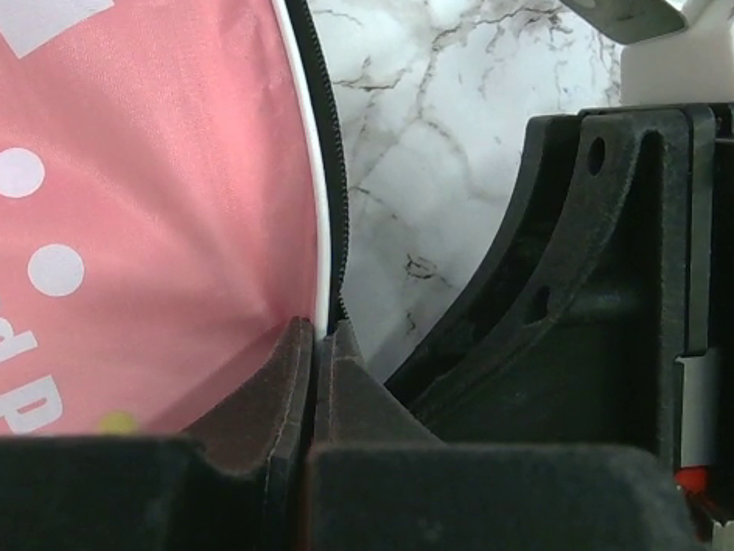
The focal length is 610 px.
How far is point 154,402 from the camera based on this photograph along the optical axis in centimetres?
14.1

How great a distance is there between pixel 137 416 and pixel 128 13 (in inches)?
3.84

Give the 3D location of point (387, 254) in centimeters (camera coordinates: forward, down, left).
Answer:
(21.9, -0.8, -0.7)

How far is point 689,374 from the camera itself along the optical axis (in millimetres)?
122

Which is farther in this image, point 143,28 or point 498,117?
point 498,117

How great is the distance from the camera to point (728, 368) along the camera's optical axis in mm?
122

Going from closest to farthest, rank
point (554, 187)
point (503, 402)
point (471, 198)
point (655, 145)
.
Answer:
point (655, 145) → point (503, 402) → point (554, 187) → point (471, 198)

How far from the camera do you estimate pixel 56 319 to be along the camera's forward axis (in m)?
0.137

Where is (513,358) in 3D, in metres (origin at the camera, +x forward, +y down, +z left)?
(0.128, 0.017, -0.030)

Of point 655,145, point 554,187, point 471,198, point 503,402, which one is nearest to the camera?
point 655,145

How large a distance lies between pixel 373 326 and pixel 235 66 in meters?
0.102

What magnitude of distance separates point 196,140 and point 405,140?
10.0 cm

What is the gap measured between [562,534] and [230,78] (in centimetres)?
13.7

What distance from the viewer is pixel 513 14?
0.853ft

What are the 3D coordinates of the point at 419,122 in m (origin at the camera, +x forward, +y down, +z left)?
(0.231, -0.058, -0.020)

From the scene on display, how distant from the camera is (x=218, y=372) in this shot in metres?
0.145

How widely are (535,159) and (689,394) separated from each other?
0.069 metres

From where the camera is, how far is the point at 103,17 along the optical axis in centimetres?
14.5

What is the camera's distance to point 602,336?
0.126 metres

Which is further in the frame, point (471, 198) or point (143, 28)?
point (471, 198)

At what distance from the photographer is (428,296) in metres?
0.226

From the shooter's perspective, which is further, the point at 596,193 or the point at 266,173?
the point at 266,173
